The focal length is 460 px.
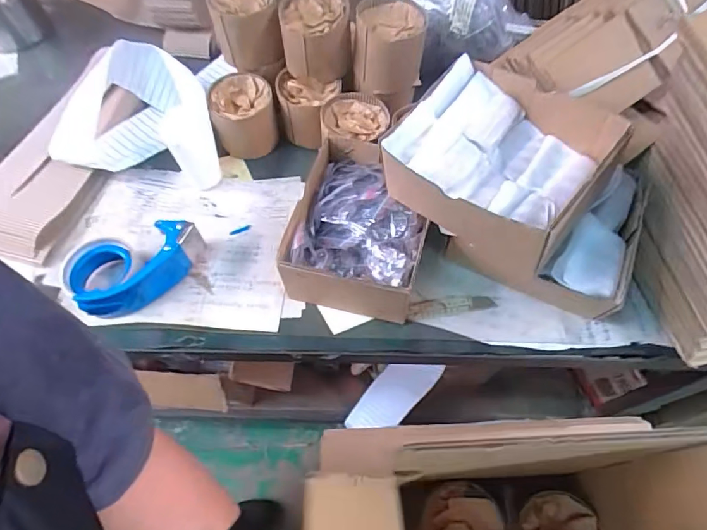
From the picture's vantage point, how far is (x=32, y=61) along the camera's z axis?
2.691 feet

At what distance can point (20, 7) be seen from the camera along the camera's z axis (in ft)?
2.653

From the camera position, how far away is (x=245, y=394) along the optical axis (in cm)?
91.6

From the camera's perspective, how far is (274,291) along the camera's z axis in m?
0.580

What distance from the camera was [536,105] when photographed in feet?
1.624

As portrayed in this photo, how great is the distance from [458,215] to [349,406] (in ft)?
1.908

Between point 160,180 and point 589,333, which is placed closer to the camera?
point 589,333

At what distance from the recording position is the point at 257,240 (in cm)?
61.7

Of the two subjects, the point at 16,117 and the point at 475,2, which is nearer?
the point at 475,2

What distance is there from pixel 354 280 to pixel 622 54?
0.403m

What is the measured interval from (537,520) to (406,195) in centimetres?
37.9

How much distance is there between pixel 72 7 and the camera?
83.6 cm

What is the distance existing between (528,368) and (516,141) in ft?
1.454

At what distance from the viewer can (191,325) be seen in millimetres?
559

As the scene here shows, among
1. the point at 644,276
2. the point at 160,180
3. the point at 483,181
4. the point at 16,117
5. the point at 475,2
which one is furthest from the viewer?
the point at 16,117

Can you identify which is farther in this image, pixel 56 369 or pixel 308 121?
pixel 308 121

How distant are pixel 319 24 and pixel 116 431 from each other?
516mm

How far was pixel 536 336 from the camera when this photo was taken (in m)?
0.550

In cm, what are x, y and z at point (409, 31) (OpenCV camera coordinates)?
(7.0, -29.1, 57.5)

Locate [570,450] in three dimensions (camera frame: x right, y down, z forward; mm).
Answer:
(171, 146, 364)

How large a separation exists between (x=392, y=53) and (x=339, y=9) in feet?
0.283

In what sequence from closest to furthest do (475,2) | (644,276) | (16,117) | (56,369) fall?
1. (56,369)
2. (644,276)
3. (475,2)
4. (16,117)

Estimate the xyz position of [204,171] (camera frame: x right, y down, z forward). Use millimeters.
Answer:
(-218, -138, 676)
